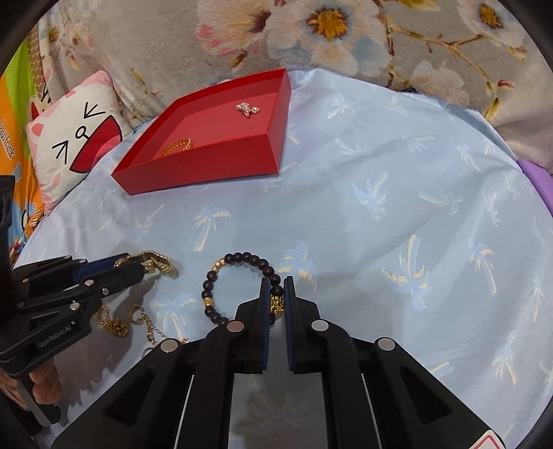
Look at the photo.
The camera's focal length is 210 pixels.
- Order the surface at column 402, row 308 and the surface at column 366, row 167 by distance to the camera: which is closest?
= surface at column 402, row 308
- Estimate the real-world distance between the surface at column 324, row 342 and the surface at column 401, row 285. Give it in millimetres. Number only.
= 87
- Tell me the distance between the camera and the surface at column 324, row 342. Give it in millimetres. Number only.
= 70
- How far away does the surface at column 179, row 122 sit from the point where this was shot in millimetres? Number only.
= 374
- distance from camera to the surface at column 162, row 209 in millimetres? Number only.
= 227
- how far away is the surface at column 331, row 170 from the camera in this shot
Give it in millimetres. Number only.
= 211
